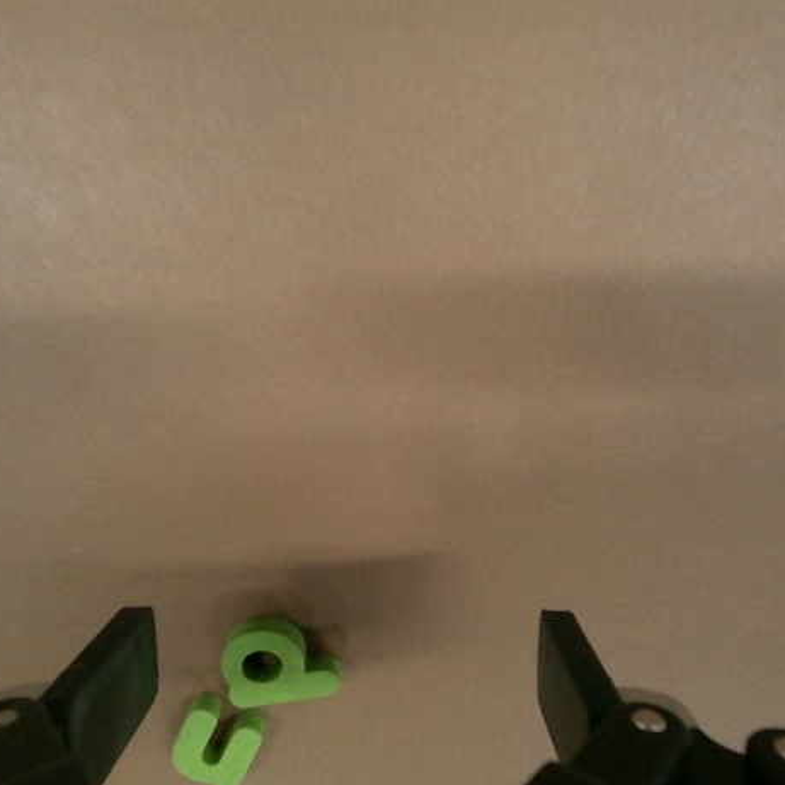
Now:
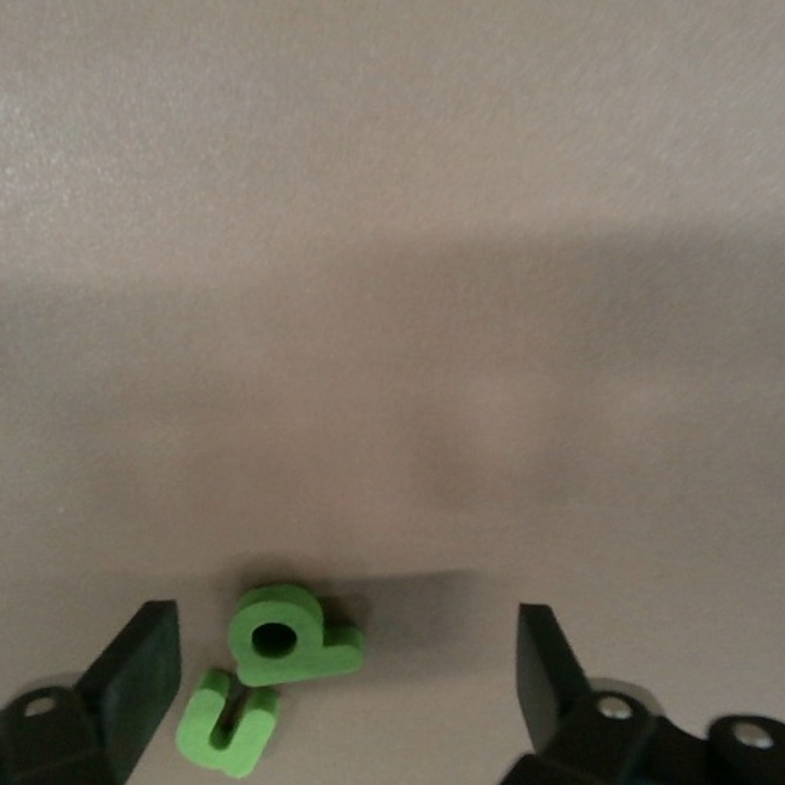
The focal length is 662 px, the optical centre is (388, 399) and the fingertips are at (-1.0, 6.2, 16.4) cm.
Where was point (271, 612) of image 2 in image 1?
[260, 641]
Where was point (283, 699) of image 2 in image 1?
[268, 717]
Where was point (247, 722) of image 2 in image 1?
[236, 740]
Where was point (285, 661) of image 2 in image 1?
[271, 685]
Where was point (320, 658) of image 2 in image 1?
[302, 682]
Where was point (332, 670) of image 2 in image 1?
[313, 692]
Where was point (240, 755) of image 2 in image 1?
[229, 770]
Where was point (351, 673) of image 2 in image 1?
[330, 694]
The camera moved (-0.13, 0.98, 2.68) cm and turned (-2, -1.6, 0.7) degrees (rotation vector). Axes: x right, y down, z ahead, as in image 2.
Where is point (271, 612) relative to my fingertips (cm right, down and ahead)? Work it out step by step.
In image 1: (260, 641)
Lens distortion: small
Corrected for the turn = (260, 641) rotated by (2, 1.6, -0.7) degrees = (283, 615)
Parallax in x = 283 - 271 = 12 px
Pixels from centre = 283 - 388 = -105 px
Depth = (focal length × move right - pixels from centre × move ahead) / parallax = (662 × (-0.13) - (-105) × 2.68) / 12 = (-86.06 - (-281.4)) / 12 = 195.34 / 12 = 16.3 cm
Right of the camera = (x - centre x) × depth / focal length = (271 - 388) × 16.3 / 662 = -2.9 cm
Down from the camera = (y - centre y) × depth / focal length = (612 - 399) × 16.3 / 662 = 5.2 cm
From the fingertips = (right, down, depth) - fingertips = (-2.9, 5.2, 16.3) - (-1.0, 6.2, 16.4) = (-1.9, -1.0, -0.1) cm
Is that point where the fingertips would close? maybe
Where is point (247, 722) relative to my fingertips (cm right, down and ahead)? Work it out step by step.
In image 1: (236, 740)
Lens distortion: small
Corrected for the turn = (236, 740) rotated by (2, 1.6, -0.7) degrees = (262, 711)
Parallax in x = 262 - 247 = 15 px
Pixels from centre = 262 - 388 = -126 px
Depth = (focal length × move right - pixels from centre × move ahead) / parallax = (662 × (-0.13) - (-126) × 2.68) / 15 = (-86.06 - (-337.68)) / 15 = 251.62 / 15 = 16.8 cm
Right of the camera = (x - centre x) × depth / focal length = (247 - 388) × 16.8 / 662 = -3.6 cm
Down from the camera = (y - centre y) × depth / focal length = (722 - 399) × 16.8 / 662 = 8.2 cm
From the fingertips = (right, down, depth) - fingertips = (-3.6, 8.2, 16.8) - (-1.0, 6.2, 16.4) = (-2.6, 2.0, 0.4) cm
Is that point where the fingertips would close? no
